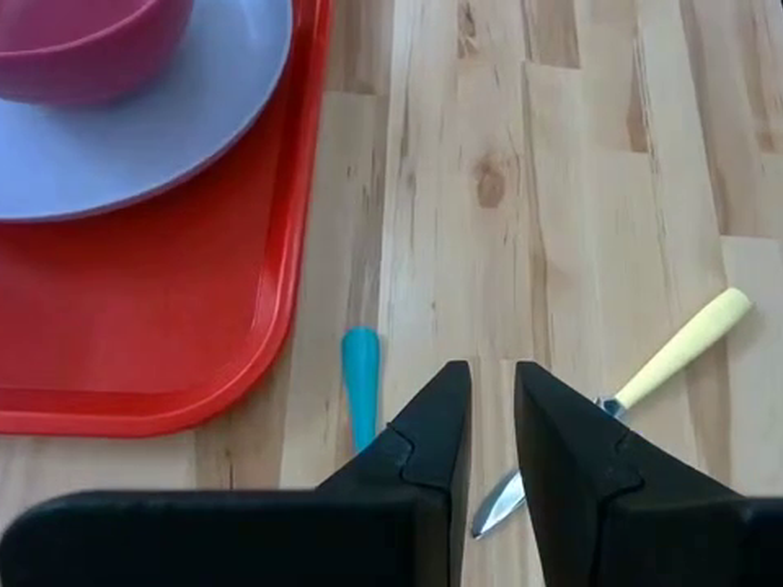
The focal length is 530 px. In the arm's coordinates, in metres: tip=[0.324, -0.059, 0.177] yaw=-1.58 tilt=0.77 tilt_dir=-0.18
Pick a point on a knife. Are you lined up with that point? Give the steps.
Knife: at (720, 315)
Going straight down, the gripper lands at: (416, 470)
Offset right in the picture ≈ 0.176 m
Offset up in the picture ≈ 0.089 m
Picture right, in the arm's axes = (cos(yaw), sin(yaw)) = (cos(-1.58), sin(-1.58)) = (-0.009, -1.000)
Picture up, in the arm's axes = (-sin(yaw), cos(yaw)) = (1.000, -0.009)
Move = offset right · picture right + offset up · picture up = 0.176 · (-0.009, -1.000) + 0.089 · (1.000, -0.009) = (0.087, -0.177) m
New position = tip + move = (0.324, -0.059) + (0.087, -0.177) = (0.411, -0.236) m
Distance to move = √(0.087² + (-0.177)²) = 0.197 m
Lined up (within 0.02 m)? 0.197 ≥ 0.02, so no
